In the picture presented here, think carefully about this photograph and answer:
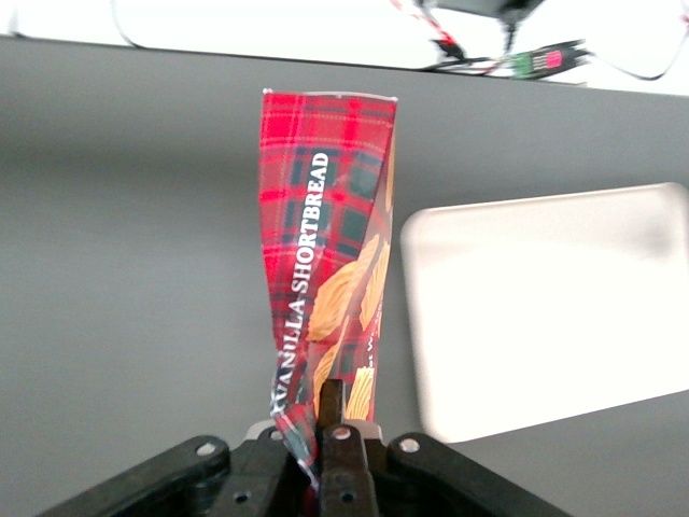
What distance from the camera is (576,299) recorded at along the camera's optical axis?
51.1 cm

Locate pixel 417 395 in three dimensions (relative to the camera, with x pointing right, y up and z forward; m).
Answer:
(0.079, -0.148, 0.470)

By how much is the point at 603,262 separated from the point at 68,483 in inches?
25.15

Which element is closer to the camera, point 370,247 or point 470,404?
point 370,247

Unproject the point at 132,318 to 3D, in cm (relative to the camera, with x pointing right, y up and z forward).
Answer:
(-21.5, -5.4, 41.6)

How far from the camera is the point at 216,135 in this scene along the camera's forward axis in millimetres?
432

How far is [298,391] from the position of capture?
4.31 inches

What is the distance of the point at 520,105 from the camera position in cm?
49.7

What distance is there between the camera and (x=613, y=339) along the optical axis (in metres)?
0.521

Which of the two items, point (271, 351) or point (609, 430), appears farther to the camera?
point (609, 430)

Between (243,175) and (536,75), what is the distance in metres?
0.373

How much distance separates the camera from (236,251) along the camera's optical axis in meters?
0.435

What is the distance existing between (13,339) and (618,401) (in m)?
0.680

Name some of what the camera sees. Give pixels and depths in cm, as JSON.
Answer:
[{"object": "box", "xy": [323, 248], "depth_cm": 11.5}, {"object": "tray", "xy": [549, 312], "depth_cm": 50.4}]

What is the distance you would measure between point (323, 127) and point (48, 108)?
41.6cm

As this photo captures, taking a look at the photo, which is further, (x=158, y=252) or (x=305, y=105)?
(x=158, y=252)

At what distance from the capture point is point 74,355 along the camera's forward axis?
1.330 feet

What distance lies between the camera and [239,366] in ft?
1.429
